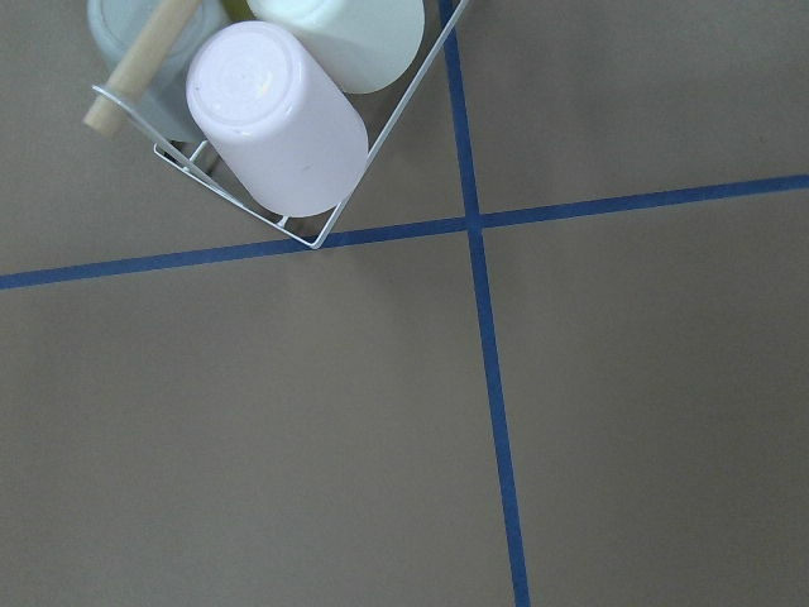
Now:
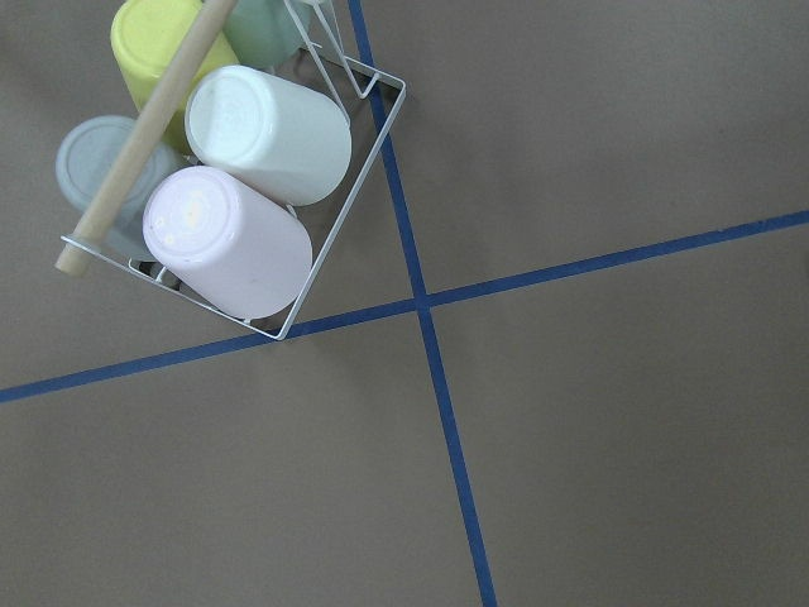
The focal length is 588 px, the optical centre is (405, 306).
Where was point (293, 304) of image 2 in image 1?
[333, 210]
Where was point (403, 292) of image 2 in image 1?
[454, 209]
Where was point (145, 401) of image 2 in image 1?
[164, 301]
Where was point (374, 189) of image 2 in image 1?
[433, 90]
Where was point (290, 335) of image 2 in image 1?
[326, 245]
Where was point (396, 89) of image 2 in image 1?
out of view
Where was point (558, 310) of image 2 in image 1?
[621, 245]
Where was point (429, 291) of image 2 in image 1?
[482, 210]
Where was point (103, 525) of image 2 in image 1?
[111, 427]
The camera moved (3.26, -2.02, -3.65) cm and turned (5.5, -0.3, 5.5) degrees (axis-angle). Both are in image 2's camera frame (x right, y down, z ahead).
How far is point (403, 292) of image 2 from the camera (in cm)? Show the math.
Same point in image 1: (454, 209)
Lens distortion: small
Corrected for the turn = (454, 209) rotated by (-5.5, 0.3, -5.5) degrees = (450, 262)
Shift in x = 450 - 403 = 47 px
Pixels from centre = 450 - 405 = 45 px
Depth = (focal length × move right - pixels from centre × move ahead) / shift = (588 × 3.26 - 45 × (-3.65)) / 47 = (1916.88 - (-164.25)) / 47 = 2081.13 / 47 = 44.3 cm
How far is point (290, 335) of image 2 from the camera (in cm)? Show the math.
Same point in image 1: (326, 245)
Lens distortion: small
Corrected for the turn = (326, 245) rotated by (-5.5, 0.3, -5.5) degrees = (327, 309)
Shift in x = 327 - 290 = 37 px
Pixels from centre = 327 - 405 = -78 px
Depth = (focal length × move right - pixels from centre × move ahead) / shift = (588 × 3.26 - (-78) × (-3.65)) / 37 = (1916.88 - 284.7) / 37 = 1632.18 / 37 = 44.1 cm
